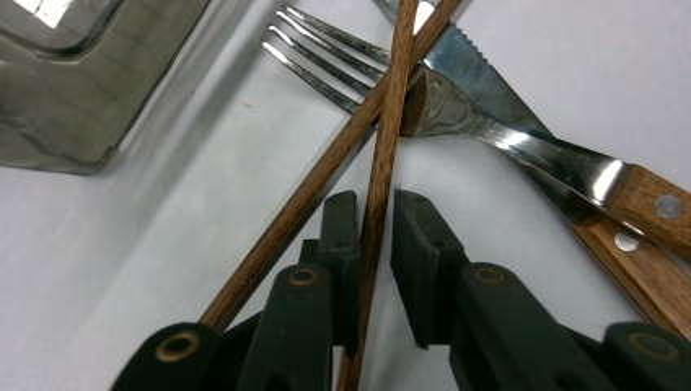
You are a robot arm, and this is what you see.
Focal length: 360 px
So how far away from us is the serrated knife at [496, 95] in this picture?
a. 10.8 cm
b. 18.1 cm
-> a. 10.8 cm
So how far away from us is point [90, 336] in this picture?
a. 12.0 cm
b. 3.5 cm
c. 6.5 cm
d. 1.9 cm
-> a. 12.0 cm
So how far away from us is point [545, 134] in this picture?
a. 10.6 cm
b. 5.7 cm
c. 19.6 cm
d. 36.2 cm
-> a. 10.6 cm
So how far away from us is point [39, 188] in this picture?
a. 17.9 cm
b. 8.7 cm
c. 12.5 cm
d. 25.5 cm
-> c. 12.5 cm
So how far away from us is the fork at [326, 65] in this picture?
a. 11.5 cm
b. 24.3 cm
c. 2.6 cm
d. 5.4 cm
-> a. 11.5 cm
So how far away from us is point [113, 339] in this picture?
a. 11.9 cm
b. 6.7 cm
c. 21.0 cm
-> a. 11.9 cm
